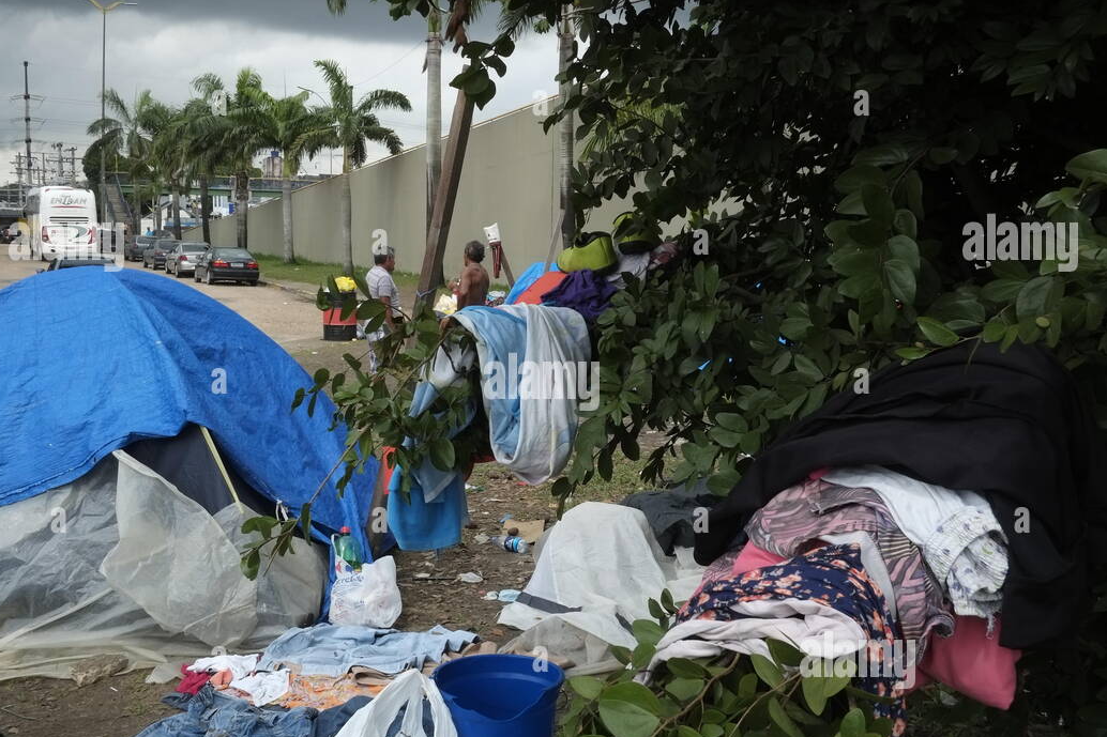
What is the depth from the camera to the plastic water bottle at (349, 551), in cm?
580.9
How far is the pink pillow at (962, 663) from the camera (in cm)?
198.5
